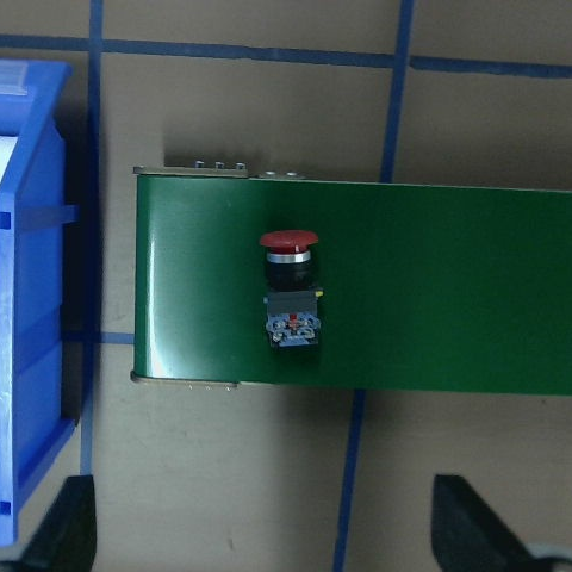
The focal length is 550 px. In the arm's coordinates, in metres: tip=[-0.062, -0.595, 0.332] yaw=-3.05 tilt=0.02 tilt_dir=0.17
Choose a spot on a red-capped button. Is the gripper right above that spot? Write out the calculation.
Red-capped button: pixel (283, 241)
Where the gripper would land: (251, 326)
Gap right in the picture ≈ 0.022 m
Gap up in the picture ≈ 0.063 m
Picture right, in the arm's axes = (cos(yaw), sin(yaw)) = (cos(-3.05), sin(-3.05)) = (-0.996, -0.091)
Picture up, in the arm's axes = (-sin(yaw), cos(yaw)) = (0.091, -0.996)
Move = gap right × picture right + gap up × picture up = 0.022 × (-0.996, -0.091) + 0.063 × (0.091, -0.996) = (-0.016, -0.065) m
Goal = tip + move = (-0.062, -0.595) + (-0.016, -0.065) = (-0.078, -0.660) m
Length of the move = √((-0.016)² + (-0.065)²) = 0.067 m
Lined up (within 0.02 m)? 0.067 ≥ 0.02, so no
